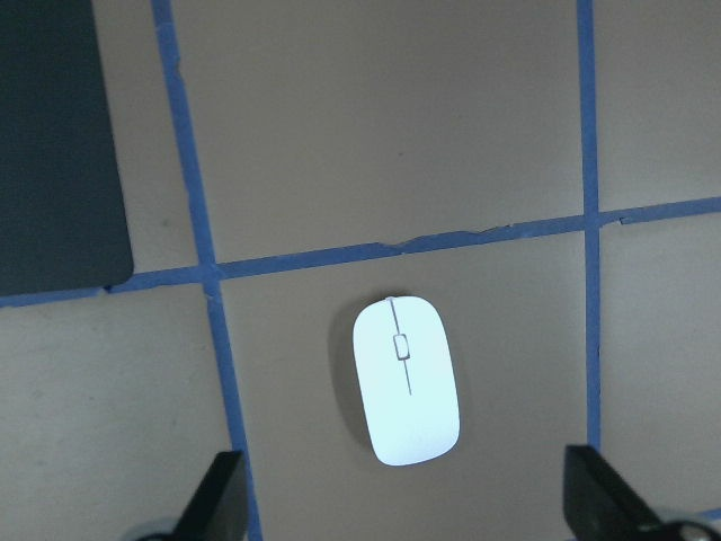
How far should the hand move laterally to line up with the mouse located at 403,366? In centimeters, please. 1.2 to the right
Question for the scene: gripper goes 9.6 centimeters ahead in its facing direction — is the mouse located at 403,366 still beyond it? yes
